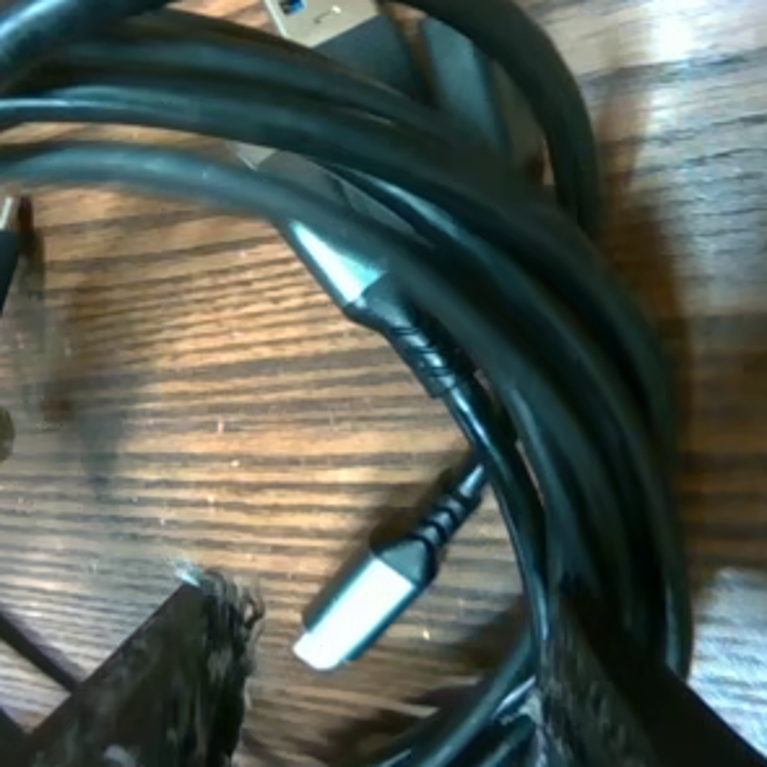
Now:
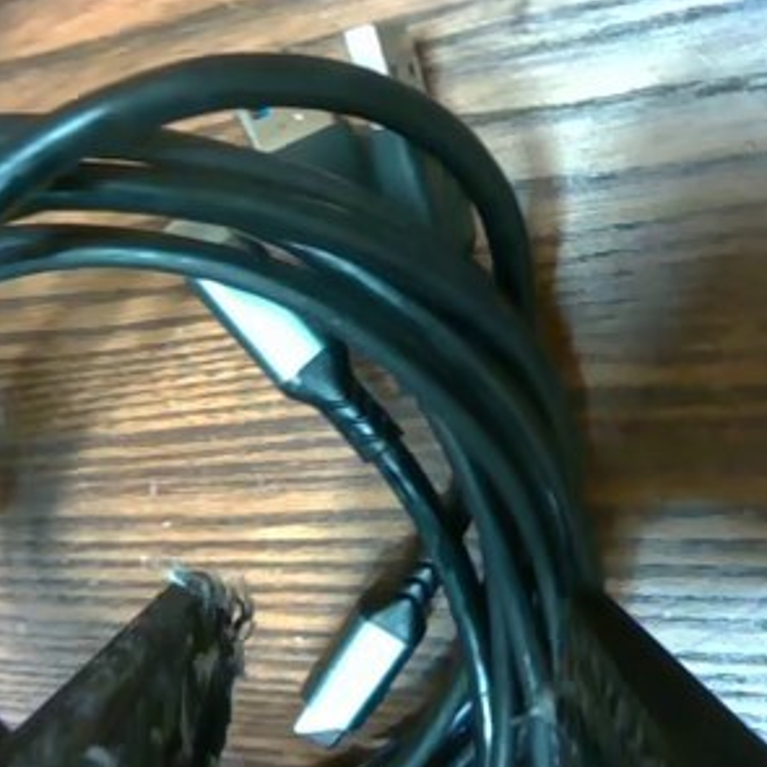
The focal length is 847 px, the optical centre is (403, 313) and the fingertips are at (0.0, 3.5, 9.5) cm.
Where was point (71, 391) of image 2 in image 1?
[134, 321]
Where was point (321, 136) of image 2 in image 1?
[364, 28]
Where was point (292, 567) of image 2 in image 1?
[363, 512]
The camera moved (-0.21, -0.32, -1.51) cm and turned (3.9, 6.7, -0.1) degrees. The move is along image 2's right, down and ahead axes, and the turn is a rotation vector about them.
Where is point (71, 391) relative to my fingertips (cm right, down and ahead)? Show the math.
Same point in image 1: (134, 321)
Lens distortion: small
Corrected for the turn = (134, 321) rotated by (-3.9, -6.7, 0.1) degrees = (19, 380)
Shift in x = 19 − 71 = -52 px
Pixels from centre = 19 − 403 = -384 px
Depth = (focal length × move right − pixels from centre × move ahead) / shift = (847 × (-0.21) − (-384) × (-1.51)) / (-52) = (-177.87 − 579.84) / (-52) = -757.71 / (-52) = 14.6 cm
Right of the camera = (x − centre x) × depth / focal length = (71 − 403) × 14.6 / 847 = -5.7 cm
Down from the camera = (y − centre y) × depth / focal length = (391 − 313) × 14.6 / 847 = 1.3 cm
Offset = (right, down, depth) − fingertips = (-5.7, 1.3, 14.6) − (0.0, 3.5, 9.5) = (-5.7, -2.2, 5.1) cm
If I closed now, would that point be between the fingertips? no
